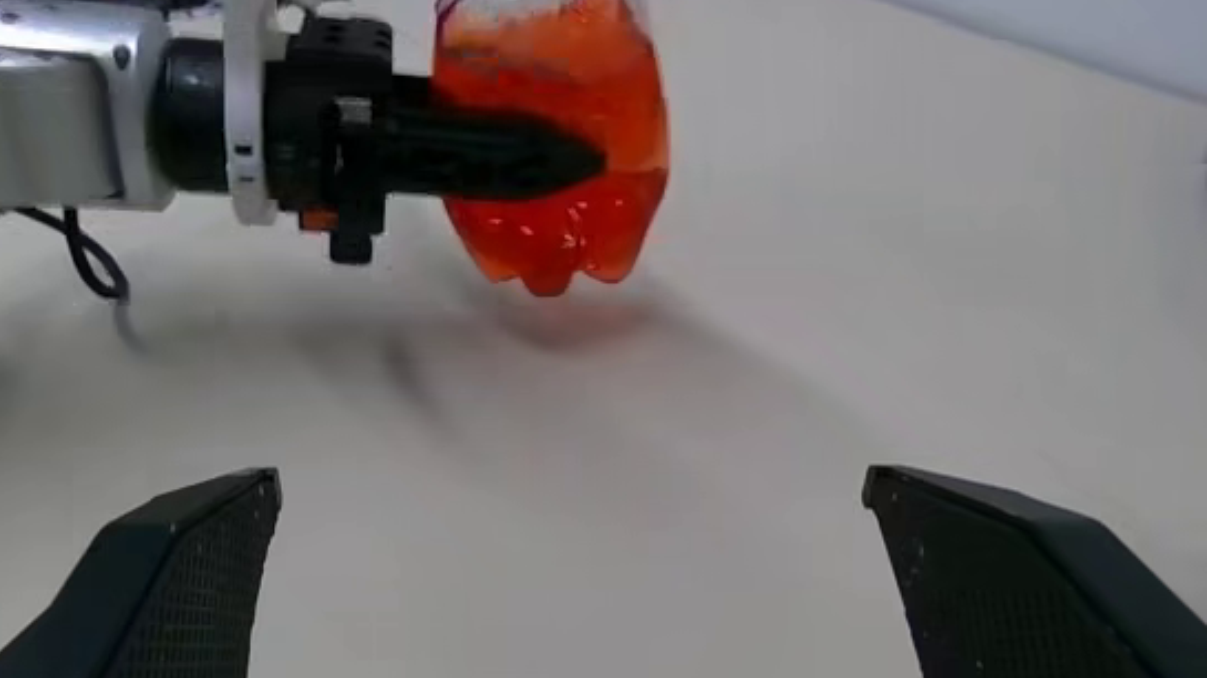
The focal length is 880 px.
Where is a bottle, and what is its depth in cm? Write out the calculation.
Location: (545, 36)
Opposite edges: (442, 96), (658, 76)
Size in pixels = sqrt((658 - 442)^2 + (96 - 76)^2) = 217 px
Real size ≈ 7.4 cm
Distance from the camera = focal length * real size / size in pixels = 880 * 7.4 / 217 = 30.0 cm
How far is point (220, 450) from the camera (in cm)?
29.5
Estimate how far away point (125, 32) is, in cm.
27.6
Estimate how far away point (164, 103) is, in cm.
28.3
